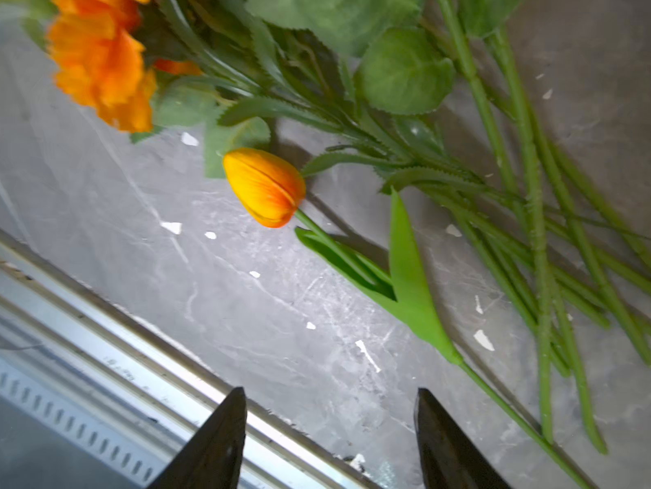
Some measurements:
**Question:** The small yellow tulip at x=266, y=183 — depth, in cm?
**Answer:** 13.9 centimeters.

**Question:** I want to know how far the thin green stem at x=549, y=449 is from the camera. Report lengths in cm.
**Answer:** 18.3 centimeters.

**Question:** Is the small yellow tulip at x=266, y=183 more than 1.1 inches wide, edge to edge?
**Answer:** Yes.

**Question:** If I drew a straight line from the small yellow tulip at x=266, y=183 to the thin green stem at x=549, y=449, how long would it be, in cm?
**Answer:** 24.2 centimeters.

